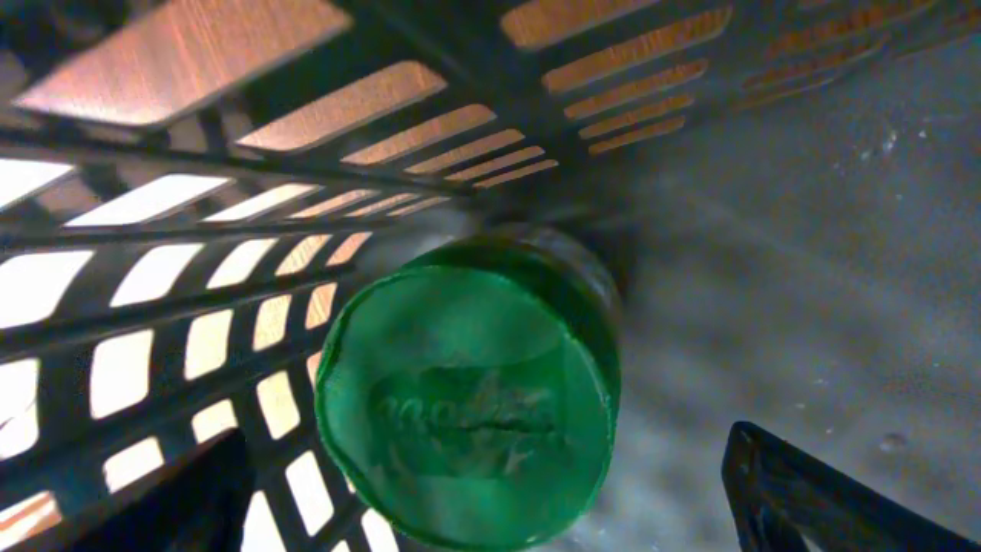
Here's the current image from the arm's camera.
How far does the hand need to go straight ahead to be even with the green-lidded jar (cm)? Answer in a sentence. Counting only the direction the gripper points, the green-lidded jar is ahead of the jaw tips by 1.3 cm.
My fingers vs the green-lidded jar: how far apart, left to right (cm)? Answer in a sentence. Centering the tool tip on the green-lidded jar calls for a sideways translation of 0.4 cm left.
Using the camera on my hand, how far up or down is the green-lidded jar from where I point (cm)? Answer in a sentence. According to the wrist camera, the green-lidded jar sits relative to the claw's center line at 0.8 cm up.
